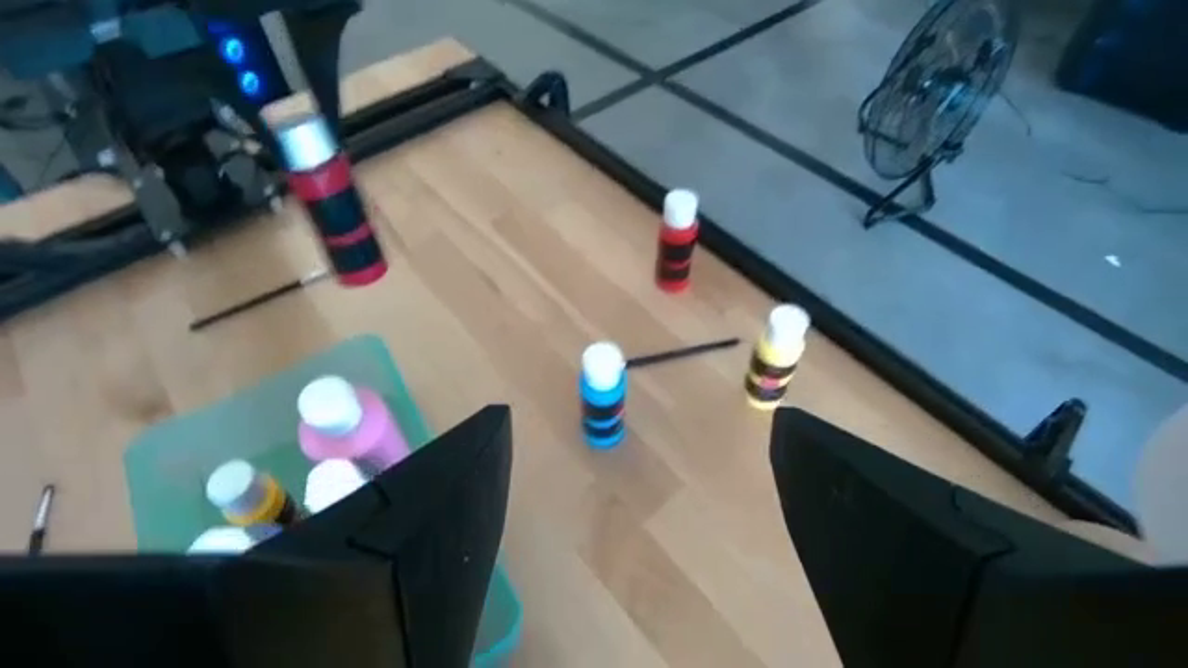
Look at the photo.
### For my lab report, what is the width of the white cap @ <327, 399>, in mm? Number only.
32

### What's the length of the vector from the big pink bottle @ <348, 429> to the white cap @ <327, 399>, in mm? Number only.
19

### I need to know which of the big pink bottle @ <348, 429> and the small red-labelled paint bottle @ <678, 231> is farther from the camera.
small red-labelled paint bottle

